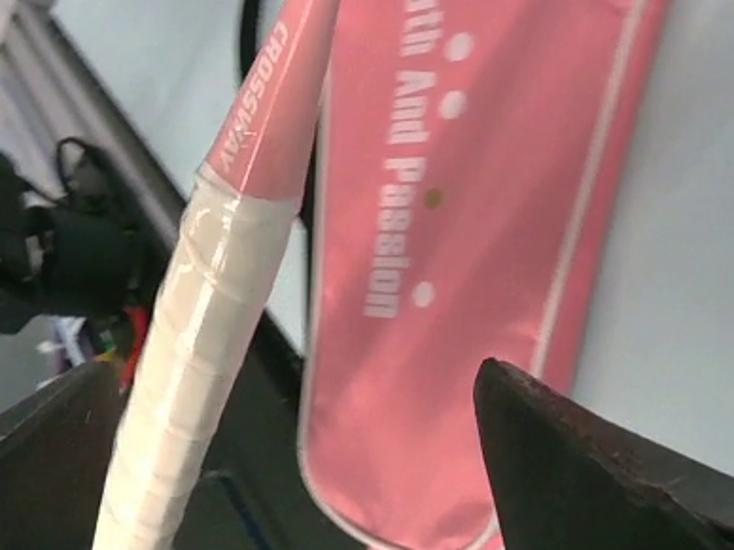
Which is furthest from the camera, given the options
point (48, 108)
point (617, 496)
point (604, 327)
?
point (48, 108)

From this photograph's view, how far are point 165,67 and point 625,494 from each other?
430 mm

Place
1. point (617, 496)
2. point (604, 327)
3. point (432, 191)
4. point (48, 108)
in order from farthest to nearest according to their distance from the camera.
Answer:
point (48, 108) > point (432, 191) > point (604, 327) > point (617, 496)

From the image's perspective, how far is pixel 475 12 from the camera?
0.30 metres

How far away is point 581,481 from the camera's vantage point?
0.10m

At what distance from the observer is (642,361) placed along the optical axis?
25.6 cm

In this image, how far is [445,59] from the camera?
30.8 cm

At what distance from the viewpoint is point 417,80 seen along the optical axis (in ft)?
1.03

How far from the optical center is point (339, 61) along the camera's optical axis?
34.1cm

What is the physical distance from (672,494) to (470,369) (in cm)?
19.1

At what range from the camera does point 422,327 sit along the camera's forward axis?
29.2cm

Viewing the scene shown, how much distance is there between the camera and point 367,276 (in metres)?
0.31

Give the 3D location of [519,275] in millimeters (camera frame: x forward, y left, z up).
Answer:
(268, -53, 0)

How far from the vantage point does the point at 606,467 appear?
0.09 metres

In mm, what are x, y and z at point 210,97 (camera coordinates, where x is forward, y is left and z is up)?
(422, 90, 102)

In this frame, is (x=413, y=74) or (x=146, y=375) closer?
(x=146, y=375)

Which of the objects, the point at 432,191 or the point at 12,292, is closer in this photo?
the point at 432,191

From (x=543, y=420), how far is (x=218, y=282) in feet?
0.28

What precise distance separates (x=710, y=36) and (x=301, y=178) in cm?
16.7

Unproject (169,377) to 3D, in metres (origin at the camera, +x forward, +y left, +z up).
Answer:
(0.185, 0.051, -0.026)

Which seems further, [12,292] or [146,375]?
[12,292]

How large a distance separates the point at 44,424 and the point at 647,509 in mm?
81

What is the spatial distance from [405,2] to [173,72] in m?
0.19
